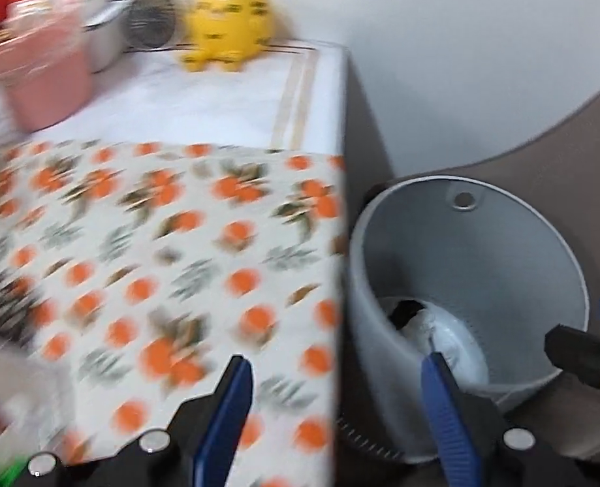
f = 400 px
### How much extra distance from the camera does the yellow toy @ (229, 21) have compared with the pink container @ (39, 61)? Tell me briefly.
Close to 103 mm.

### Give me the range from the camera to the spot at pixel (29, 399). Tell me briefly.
I'd say 217 mm.

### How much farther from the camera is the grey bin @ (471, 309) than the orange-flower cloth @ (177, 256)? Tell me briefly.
220 mm behind.

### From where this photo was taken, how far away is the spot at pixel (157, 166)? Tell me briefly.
Depth: 357 mm.

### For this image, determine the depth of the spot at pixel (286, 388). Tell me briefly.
The camera is 237 mm from the spot at pixel (286, 388).

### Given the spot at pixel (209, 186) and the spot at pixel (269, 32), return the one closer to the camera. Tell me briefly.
It looks like the spot at pixel (209, 186) is nearer.

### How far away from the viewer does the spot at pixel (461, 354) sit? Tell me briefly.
Roughly 530 mm from the viewpoint.

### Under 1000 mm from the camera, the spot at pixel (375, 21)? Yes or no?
yes

